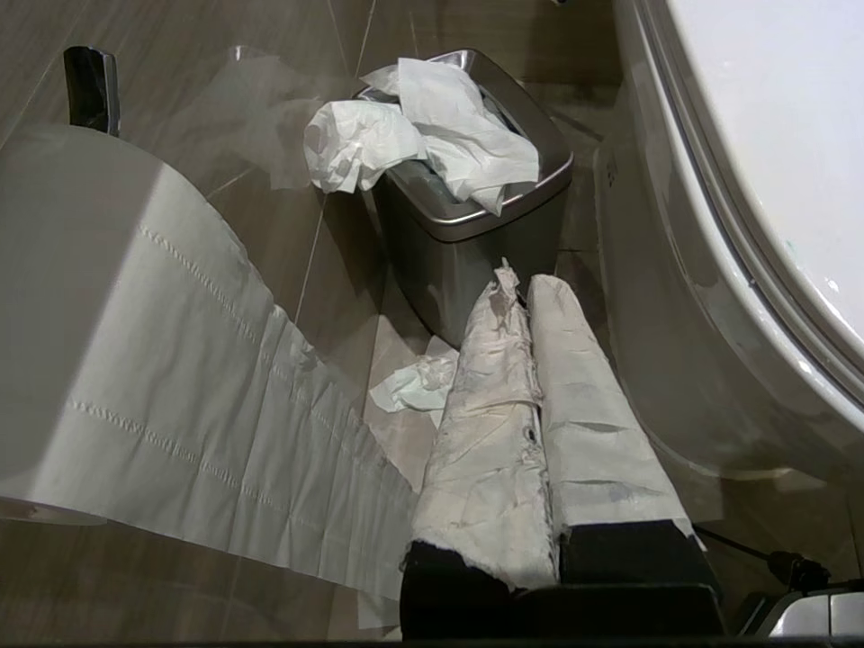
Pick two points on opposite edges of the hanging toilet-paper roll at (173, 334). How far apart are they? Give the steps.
Real size ≈ 10.1 cm
Edge pixels: (127, 524), (206, 201)
Size in the image = sqrt((206 - 127)^2 + (524 - 201)^2) = 333 px
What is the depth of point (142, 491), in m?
0.166
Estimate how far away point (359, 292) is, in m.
0.742
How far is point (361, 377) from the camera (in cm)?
76.8
